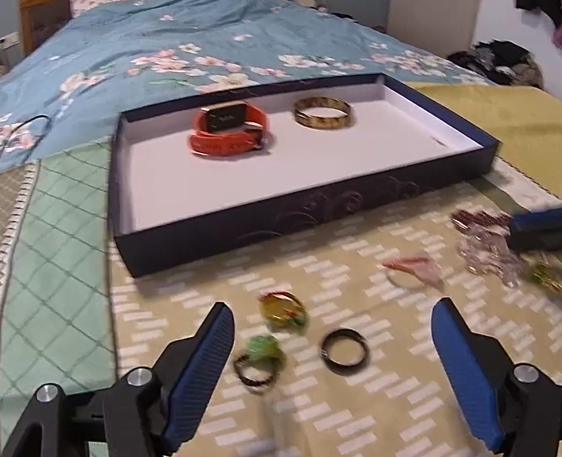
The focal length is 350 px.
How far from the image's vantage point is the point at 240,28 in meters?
1.186

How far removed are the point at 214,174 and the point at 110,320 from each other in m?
0.138

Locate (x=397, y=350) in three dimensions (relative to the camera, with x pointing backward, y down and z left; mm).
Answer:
(-153, 59, -54)

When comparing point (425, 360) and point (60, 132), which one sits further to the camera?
point (60, 132)

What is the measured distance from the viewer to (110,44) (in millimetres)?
872

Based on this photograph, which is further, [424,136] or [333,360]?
[424,136]

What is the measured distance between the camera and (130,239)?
0.564 feet

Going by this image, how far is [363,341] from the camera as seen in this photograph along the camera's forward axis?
0.512ft

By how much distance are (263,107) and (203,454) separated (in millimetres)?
312

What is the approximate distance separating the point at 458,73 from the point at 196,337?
970 mm

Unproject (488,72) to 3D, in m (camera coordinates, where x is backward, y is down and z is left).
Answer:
(-1.355, -0.766, -0.989)

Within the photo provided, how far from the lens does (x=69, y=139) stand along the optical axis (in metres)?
0.447

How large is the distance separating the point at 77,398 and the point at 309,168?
22.9 centimetres

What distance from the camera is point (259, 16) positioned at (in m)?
1.453

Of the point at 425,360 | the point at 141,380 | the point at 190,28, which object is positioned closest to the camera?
the point at 141,380

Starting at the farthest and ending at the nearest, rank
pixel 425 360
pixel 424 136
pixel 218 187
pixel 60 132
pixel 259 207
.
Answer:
pixel 60 132, pixel 424 136, pixel 218 187, pixel 259 207, pixel 425 360

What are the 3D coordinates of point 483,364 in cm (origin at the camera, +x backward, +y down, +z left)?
(-7.3, 3.5, -5.0)

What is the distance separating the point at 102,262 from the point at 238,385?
0.117 metres

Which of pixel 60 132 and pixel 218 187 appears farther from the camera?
pixel 60 132

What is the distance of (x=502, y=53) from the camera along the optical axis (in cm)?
133.2

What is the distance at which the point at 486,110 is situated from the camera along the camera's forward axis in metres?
0.378

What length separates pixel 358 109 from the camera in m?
0.359

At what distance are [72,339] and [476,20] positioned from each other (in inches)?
89.24
